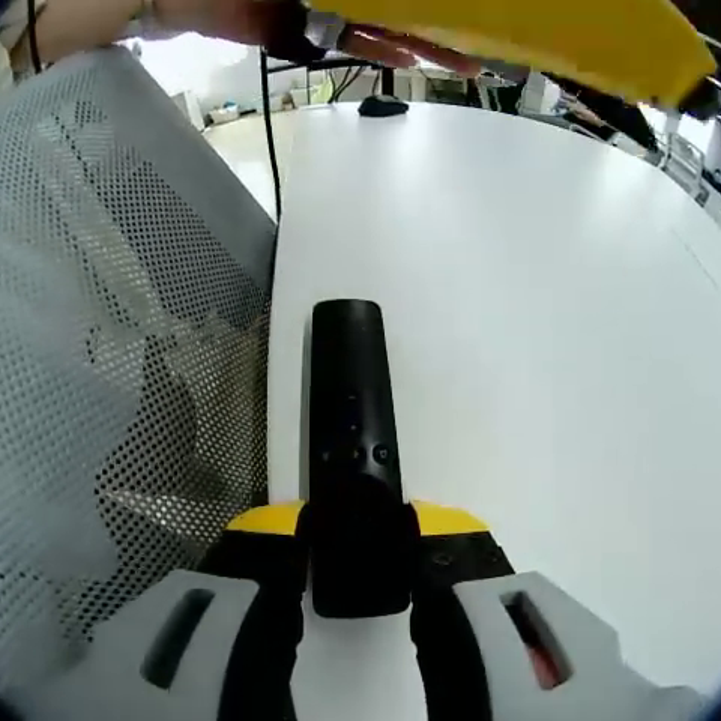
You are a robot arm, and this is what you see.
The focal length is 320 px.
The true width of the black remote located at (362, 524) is 0.04 meters.
